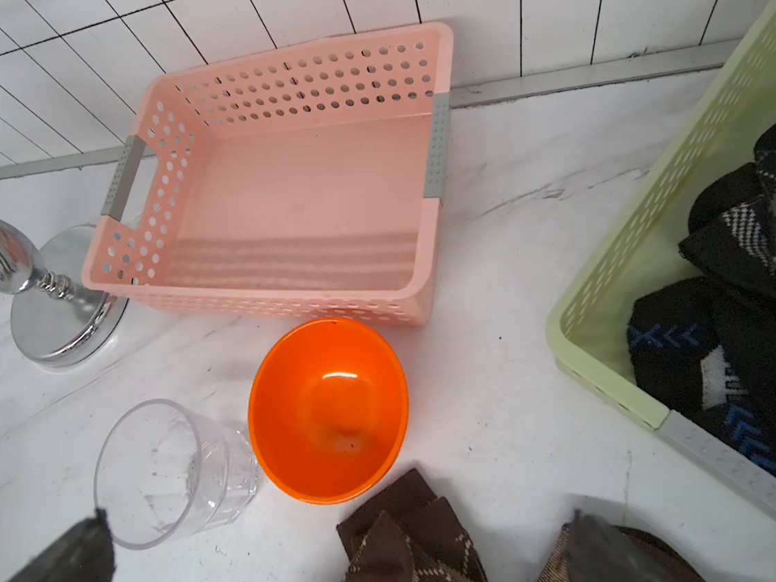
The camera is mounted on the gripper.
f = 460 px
Compute the distance along the gripper's forward axis from the finger tips to the green basket at 624,240. I need it in inches. Just the number.
7.5
What depth would a depth sensor at the camera report for the empty pink basket at 303,190? I need it in inches. Just the number.
17.5
What is the lateral distance, with direction, from the gripper tips to the empty pink basket at 303,190? I need it in inches. Just the number. Count right as positive.
-1.4
How far should the hand move laterally to line up with the green basket at 624,240? I need it in inches. Just the number. Use signs: + is right.
+6.5
